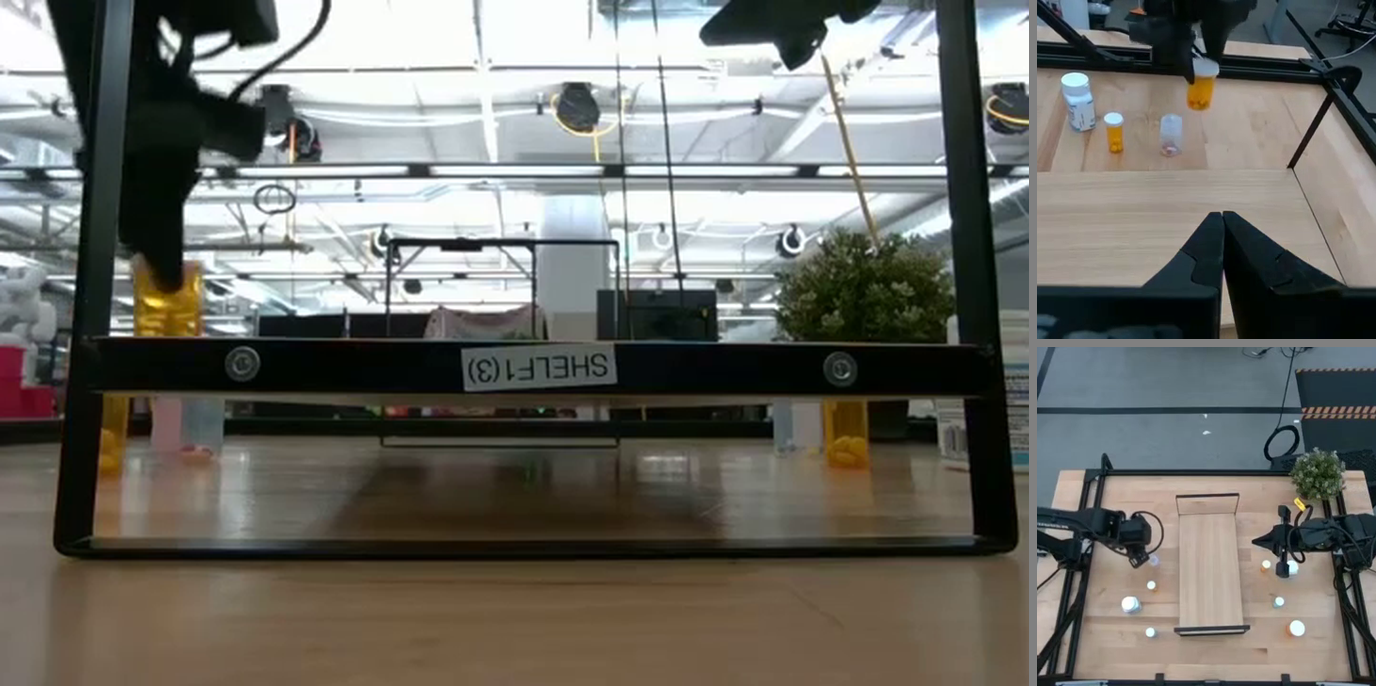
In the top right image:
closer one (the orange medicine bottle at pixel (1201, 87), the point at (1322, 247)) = point at (1322, 247)
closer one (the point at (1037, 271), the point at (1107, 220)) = point at (1037, 271)
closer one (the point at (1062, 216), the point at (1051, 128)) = point at (1062, 216)
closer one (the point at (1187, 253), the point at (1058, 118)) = point at (1187, 253)
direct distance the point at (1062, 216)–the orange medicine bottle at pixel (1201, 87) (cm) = 26.3
